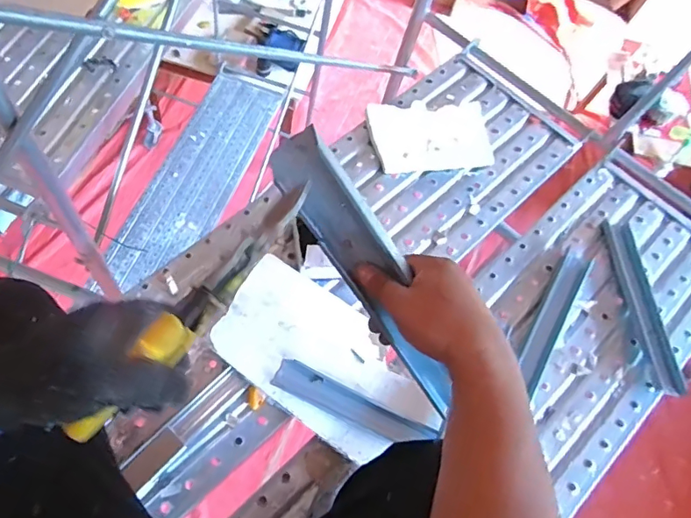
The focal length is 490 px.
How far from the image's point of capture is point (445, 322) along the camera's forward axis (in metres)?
0.389

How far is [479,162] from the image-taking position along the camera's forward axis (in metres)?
1.143

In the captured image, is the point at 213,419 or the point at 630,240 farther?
the point at 630,240

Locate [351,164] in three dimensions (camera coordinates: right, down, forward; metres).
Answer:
(0.005, -0.202, 1.081)

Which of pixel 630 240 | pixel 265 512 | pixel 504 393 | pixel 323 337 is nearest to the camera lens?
pixel 504 393

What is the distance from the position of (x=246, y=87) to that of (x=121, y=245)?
1.073m

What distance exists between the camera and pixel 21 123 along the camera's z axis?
2.086 feet

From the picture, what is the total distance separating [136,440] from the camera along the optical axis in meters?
0.771

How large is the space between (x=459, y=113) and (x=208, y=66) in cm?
190.9

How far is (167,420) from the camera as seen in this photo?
2.592 feet

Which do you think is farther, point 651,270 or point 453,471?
point 651,270

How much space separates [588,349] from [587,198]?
34.4 cm

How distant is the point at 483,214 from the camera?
1.095m

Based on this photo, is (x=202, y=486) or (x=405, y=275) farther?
(x=202, y=486)

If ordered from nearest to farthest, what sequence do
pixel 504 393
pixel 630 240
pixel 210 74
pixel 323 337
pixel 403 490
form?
pixel 504 393
pixel 403 490
pixel 323 337
pixel 630 240
pixel 210 74

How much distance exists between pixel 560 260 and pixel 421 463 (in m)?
0.743

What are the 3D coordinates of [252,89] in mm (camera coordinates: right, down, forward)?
(-496, -877, 2548)

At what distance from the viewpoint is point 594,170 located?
1.195 m

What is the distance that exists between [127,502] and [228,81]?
2.471 meters

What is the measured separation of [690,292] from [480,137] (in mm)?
512

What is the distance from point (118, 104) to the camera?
1069 millimetres

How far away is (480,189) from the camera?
1.116m

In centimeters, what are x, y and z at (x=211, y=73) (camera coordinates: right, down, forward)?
(-74.4, -102.0, 266.6)
